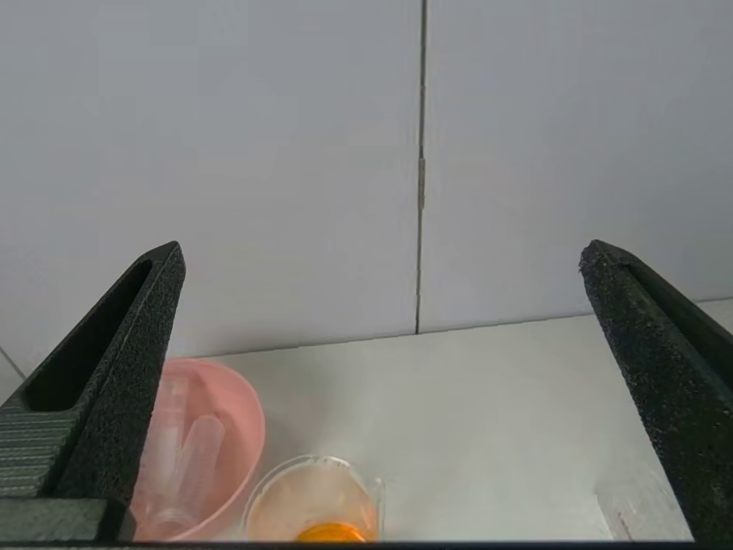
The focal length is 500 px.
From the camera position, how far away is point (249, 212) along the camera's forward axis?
0.40 metres

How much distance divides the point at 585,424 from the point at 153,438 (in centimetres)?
37.2

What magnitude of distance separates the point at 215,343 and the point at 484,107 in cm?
33.6

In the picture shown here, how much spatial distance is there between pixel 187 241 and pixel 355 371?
20.3 cm

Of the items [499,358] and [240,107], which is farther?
[499,358]

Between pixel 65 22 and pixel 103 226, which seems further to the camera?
pixel 103 226

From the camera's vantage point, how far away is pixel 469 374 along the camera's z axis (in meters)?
0.48

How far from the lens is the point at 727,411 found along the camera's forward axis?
7.5 cm

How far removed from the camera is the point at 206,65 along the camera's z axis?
12.58 inches

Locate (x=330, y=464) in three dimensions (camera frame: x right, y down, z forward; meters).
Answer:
(-0.023, 0.119, 0.316)

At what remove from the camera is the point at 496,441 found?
0.43 metres

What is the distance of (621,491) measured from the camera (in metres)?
0.40

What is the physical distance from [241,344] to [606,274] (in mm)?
441

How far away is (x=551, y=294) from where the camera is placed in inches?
19.98

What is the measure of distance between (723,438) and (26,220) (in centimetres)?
44.6

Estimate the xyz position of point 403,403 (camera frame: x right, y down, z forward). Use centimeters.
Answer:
(3.4, 11.8, 46.5)

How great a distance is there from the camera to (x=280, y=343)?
20.34 inches

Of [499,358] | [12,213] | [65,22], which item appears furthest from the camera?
[499,358]

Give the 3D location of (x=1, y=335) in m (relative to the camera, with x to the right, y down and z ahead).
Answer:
(-0.343, 0.057, 0.454)

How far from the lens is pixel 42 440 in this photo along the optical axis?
66mm

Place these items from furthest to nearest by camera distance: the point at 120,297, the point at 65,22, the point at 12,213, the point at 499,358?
the point at 499,358, the point at 12,213, the point at 65,22, the point at 120,297

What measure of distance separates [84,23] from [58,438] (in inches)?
12.40
